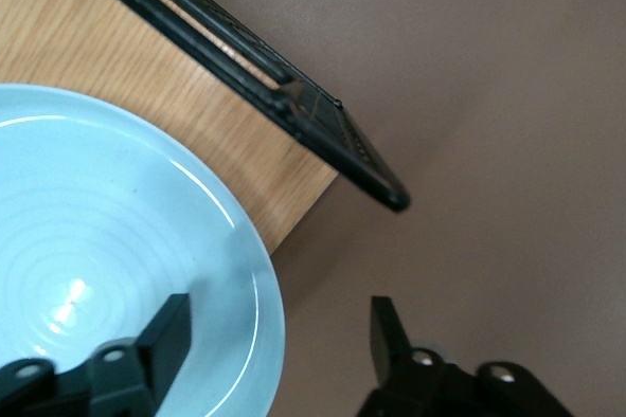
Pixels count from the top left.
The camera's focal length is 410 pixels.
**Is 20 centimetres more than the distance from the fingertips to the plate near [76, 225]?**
Yes

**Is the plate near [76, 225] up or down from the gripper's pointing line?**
Up

